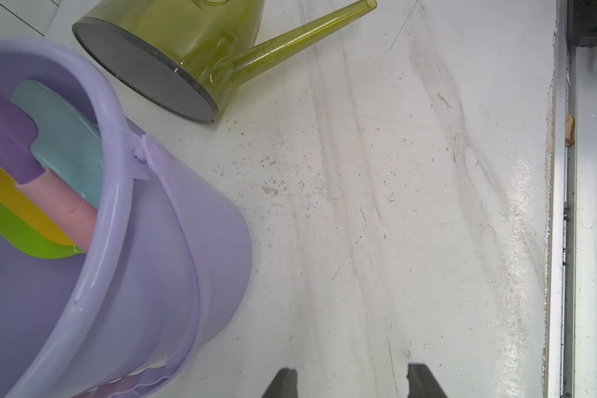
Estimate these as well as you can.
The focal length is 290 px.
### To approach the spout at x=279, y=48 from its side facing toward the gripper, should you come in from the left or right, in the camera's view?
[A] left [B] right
B

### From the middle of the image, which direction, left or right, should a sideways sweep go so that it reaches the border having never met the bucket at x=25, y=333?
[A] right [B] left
A

